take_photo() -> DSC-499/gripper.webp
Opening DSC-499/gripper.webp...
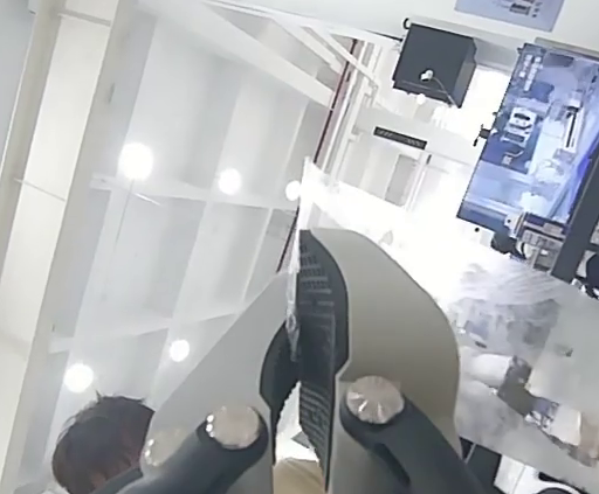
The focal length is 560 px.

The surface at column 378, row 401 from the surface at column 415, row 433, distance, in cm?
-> 0.7 cm
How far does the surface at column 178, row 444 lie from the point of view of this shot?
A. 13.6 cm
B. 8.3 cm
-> B
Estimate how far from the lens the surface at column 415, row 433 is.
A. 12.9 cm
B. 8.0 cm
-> B
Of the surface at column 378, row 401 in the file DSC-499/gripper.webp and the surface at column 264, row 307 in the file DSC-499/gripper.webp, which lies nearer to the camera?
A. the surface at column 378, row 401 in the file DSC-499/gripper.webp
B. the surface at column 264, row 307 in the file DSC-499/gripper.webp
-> A
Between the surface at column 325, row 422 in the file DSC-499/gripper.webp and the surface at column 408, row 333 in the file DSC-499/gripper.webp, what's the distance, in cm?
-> 2.4 cm
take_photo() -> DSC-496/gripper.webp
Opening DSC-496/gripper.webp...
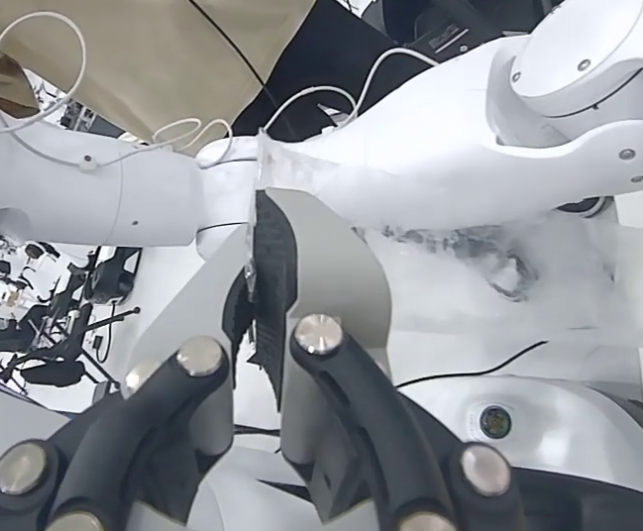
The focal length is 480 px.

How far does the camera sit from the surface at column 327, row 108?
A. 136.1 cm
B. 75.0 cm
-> B
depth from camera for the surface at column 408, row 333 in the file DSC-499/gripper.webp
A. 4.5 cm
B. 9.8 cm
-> B
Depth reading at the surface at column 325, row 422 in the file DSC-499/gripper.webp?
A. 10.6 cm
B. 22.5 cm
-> A
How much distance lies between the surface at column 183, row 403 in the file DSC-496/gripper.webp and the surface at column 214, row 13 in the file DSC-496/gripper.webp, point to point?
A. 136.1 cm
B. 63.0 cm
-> B
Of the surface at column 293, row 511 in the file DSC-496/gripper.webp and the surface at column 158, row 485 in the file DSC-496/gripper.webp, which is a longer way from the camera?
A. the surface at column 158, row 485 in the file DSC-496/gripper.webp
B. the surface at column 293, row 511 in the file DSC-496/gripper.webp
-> B
